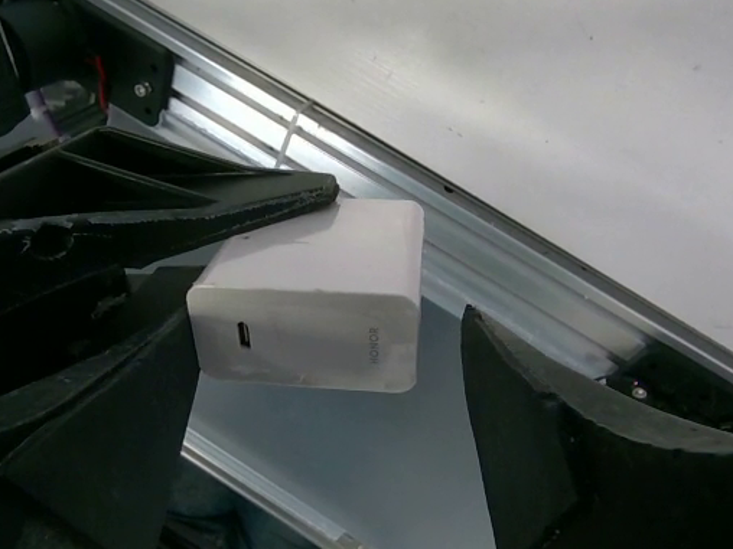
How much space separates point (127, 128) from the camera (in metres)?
0.481

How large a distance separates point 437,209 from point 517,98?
9.9 cm

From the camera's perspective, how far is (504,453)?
0.352 ft

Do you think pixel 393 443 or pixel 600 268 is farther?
pixel 393 443

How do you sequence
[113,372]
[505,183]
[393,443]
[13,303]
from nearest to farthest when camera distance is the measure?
[113,372] → [13,303] → [505,183] → [393,443]

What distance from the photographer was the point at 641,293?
392 millimetres

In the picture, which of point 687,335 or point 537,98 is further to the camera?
point 687,335

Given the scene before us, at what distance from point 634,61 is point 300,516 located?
2.252 feet

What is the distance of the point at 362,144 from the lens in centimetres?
40.7

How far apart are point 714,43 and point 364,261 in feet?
0.871

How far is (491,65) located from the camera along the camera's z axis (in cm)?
34.3

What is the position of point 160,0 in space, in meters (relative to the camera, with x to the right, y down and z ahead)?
(-0.152, -0.203, 0.404)

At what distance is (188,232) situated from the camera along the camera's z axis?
148 mm

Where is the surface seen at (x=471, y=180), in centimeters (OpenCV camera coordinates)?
(7.2, -6.5, 39.2)

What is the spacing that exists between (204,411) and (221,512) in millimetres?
564

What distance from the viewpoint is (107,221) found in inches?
5.30

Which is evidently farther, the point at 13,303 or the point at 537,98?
the point at 537,98

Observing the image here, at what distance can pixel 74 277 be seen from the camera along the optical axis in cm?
13.3

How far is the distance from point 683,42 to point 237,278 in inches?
11.30

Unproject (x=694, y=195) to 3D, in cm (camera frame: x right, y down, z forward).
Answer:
(19.7, -4.8, 34.2)

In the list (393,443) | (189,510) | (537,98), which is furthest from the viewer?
(189,510)

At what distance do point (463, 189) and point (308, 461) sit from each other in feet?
1.404

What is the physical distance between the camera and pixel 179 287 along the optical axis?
160 mm
